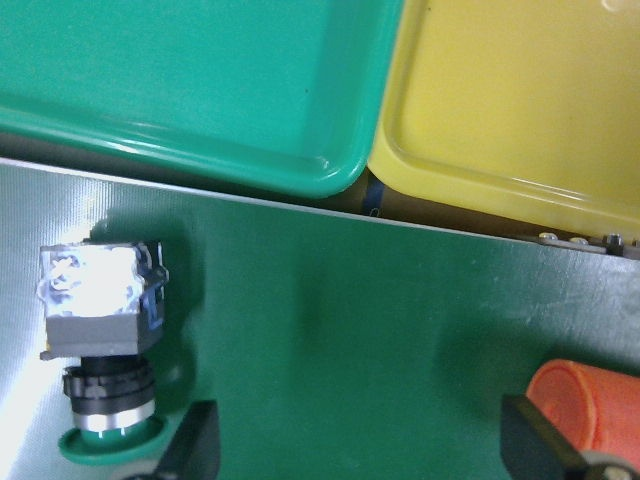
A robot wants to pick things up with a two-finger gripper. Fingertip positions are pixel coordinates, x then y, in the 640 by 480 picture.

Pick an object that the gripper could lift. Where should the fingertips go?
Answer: [[39, 324], [194, 320]]

